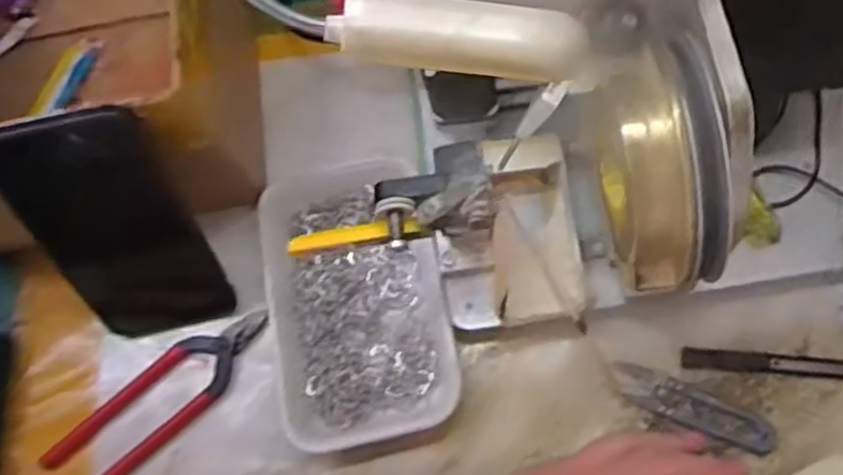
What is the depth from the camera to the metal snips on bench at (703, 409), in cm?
46.7
